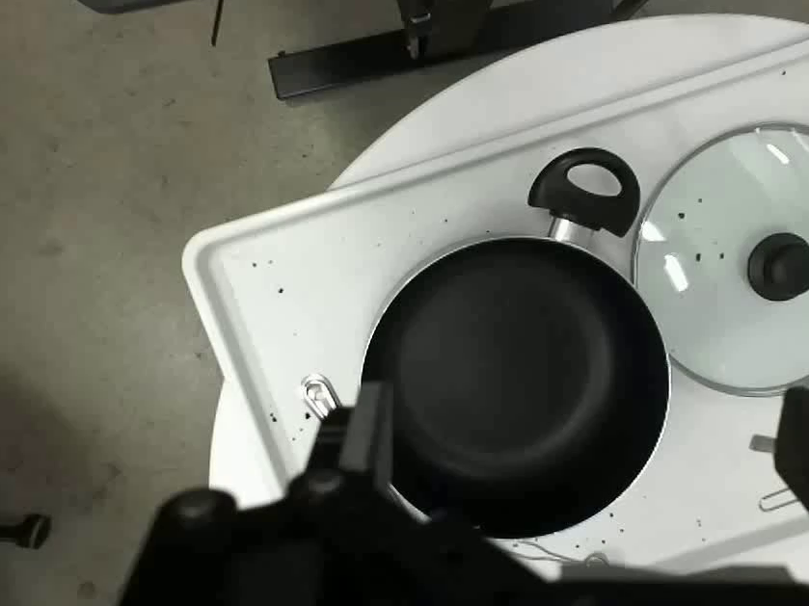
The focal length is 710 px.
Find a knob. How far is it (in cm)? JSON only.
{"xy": [782, 267], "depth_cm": 63.1}
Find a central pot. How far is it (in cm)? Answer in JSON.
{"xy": [518, 388], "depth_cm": 66.6}
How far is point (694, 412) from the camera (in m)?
0.677
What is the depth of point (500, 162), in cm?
63.8
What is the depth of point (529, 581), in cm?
8.9
